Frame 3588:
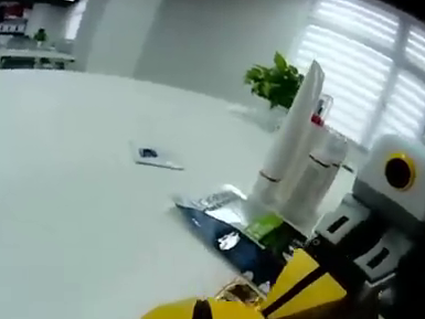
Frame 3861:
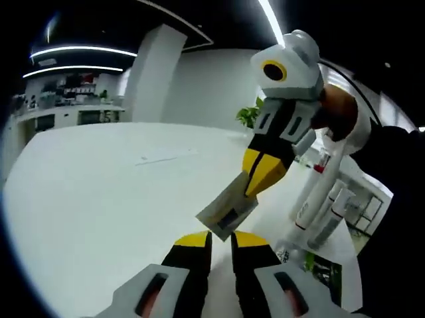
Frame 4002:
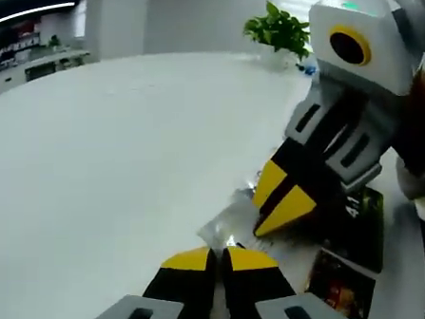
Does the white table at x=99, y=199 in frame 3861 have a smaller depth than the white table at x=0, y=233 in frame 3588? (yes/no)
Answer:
No.
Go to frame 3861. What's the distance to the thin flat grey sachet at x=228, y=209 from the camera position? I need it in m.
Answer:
0.132 m.
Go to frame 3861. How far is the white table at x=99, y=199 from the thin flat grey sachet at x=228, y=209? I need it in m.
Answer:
0.205 m.
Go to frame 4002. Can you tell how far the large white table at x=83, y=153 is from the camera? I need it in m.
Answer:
0.200 m.
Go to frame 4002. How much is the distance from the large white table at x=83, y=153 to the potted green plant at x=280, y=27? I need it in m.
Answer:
1.006 m.
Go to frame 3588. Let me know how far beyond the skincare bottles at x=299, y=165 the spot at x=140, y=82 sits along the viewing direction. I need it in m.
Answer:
0.786 m.
